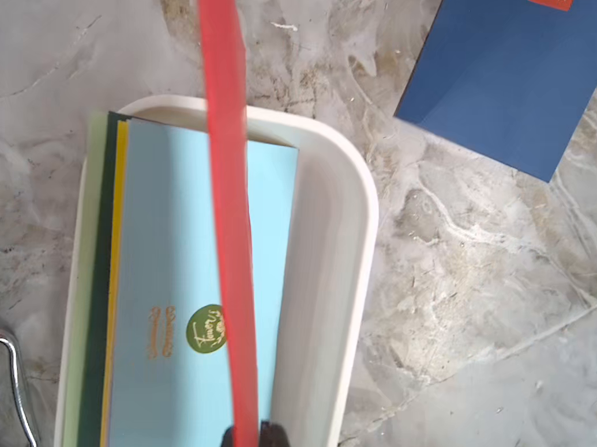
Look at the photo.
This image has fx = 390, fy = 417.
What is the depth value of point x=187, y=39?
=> ~25.9 centimeters
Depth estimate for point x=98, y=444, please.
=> ~20.9 centimeters
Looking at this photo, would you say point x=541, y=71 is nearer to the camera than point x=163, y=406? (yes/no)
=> No
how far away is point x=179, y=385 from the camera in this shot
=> ~22.3 centimeters
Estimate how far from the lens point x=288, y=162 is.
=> ~24.2 centimeters
